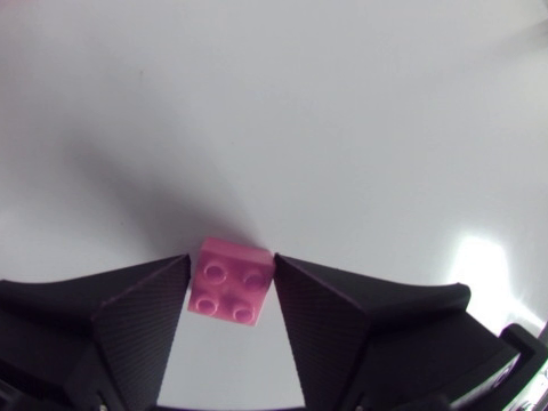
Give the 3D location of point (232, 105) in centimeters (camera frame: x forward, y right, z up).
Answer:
(11.1, -1.8, 4.5)

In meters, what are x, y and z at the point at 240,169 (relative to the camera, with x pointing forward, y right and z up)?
(0.116, -0.015, 0.016)

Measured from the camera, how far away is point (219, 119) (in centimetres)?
11.1

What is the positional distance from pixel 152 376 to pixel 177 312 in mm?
30

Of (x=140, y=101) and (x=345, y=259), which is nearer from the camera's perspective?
(x=140, y=101)

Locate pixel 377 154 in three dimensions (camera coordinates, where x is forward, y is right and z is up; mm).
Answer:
(123, 53, 25)

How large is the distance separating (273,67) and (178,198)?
0.076 metres

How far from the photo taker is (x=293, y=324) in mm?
88

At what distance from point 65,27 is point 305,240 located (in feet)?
0.615

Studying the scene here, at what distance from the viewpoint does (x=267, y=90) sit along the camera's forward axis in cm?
11.2

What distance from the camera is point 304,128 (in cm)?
11.6

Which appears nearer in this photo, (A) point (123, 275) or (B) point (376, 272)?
(A) point (123, 275)

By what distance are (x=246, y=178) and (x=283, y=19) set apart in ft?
0.276

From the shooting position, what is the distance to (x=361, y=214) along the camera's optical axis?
12.6 cm

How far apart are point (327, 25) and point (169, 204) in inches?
4.80

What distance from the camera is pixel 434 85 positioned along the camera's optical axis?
0.399 ft

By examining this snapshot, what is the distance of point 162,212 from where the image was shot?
0.375 feet

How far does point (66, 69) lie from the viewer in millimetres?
95

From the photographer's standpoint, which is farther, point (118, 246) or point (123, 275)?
point (118, 246)

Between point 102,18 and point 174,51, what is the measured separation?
0.185 ft

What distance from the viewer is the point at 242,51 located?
0.108 m
